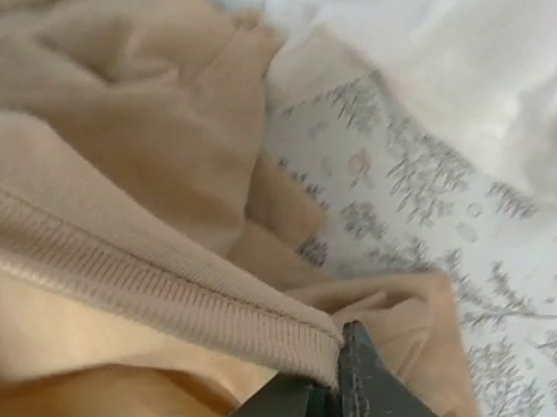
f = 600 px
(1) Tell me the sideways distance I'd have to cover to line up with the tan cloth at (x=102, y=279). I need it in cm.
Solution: 3.9 left
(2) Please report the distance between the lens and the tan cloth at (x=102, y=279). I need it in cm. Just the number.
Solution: 10.0
